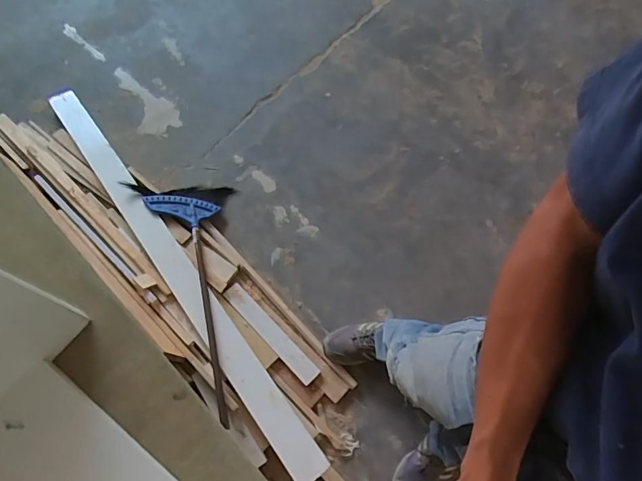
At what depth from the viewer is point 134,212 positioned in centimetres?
135.0

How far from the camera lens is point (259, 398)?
1.11 metres

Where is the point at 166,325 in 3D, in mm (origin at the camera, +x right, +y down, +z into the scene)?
(-426, 234, 1187)

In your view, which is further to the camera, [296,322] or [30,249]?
[296,322]

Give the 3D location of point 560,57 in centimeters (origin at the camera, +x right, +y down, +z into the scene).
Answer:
(90.3, -68.9, 162.4)

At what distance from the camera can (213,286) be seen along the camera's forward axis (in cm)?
127.7

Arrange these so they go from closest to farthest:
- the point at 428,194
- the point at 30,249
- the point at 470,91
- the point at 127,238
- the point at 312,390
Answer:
1. the point at 30,249
2. the point at 312,390
3. the point at 127,238
4. the point at 428,194
5. the point at 470,91

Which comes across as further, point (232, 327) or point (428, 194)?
point (428, 194)

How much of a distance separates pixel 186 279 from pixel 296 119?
0.69m

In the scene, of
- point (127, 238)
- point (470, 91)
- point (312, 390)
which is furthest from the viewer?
point (470, 91)

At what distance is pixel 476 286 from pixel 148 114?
4.198ft

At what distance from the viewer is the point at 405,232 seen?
4.666 feet

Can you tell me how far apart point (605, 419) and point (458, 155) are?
1.29 m

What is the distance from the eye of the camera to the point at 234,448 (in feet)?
1.51

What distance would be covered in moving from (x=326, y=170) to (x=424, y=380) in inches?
39.14

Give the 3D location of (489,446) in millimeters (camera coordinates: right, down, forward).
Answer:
(146, 179, 374)

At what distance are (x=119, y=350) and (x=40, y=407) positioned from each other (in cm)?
9.2

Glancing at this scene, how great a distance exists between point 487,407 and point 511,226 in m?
1.14

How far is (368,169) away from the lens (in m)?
1.51

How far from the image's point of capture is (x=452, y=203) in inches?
56.89

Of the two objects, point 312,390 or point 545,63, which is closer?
point 312,390

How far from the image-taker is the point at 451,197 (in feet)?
4.76

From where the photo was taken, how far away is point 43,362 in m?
0.48
